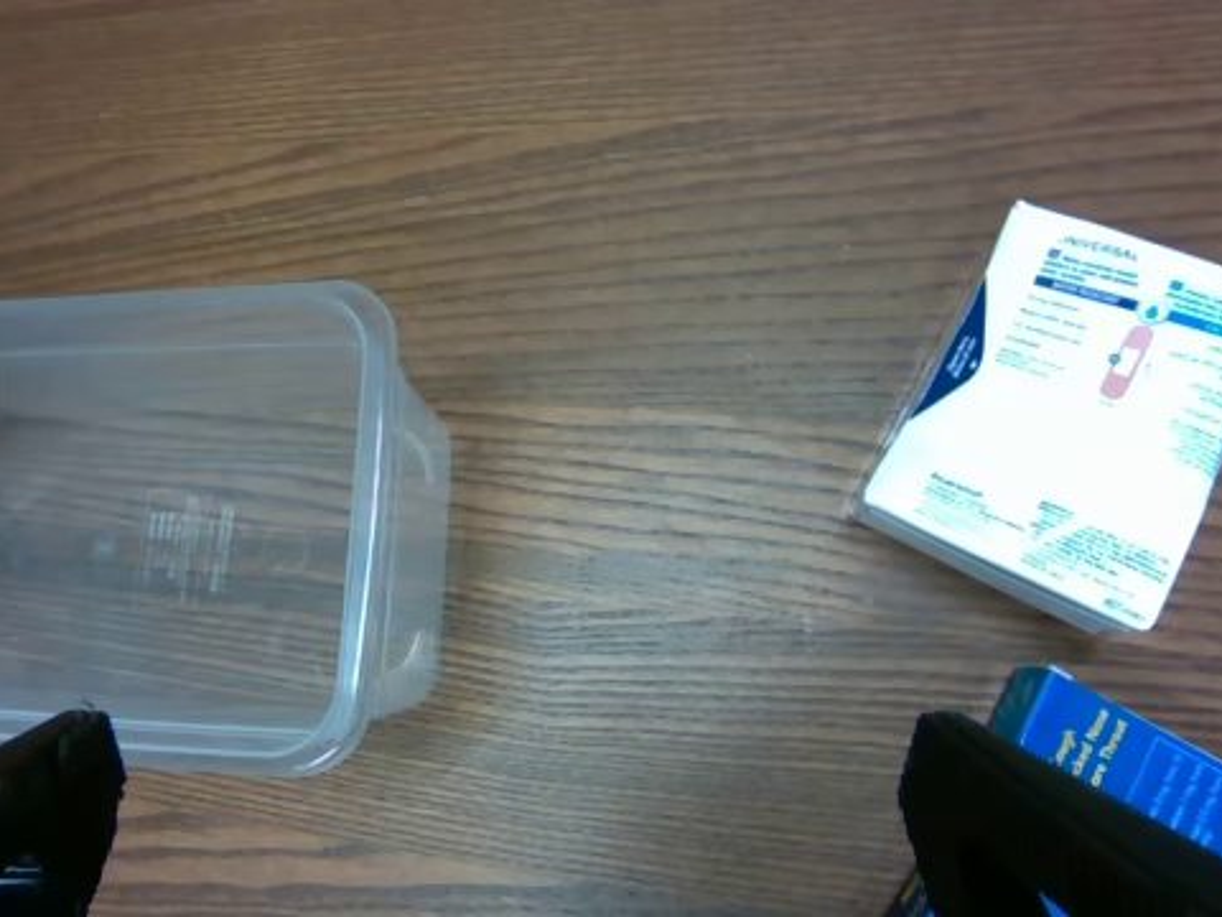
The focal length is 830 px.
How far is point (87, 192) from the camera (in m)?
0.397
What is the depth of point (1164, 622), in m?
0.251
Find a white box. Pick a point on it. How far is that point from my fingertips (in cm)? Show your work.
Where the fingertips would meet: pixel (497, 758), depth ~ 9.5 cm
White box: pixel (1090, 419), depth ~ 23.4 cm
Ahead = object depth - fingertip depth = 23.4 - 9.5 = 13.9 cm
Right of the fingertips ~ 16.9 cm
Down from the fingertips ~ -4.5 cm
Distance = sqrt(ahead**2 + right**2 + down**2) = sqrt(13.9**2 + 16.9**2 + (-4.5)**2) = 22.3 cm
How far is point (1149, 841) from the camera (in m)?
0.063
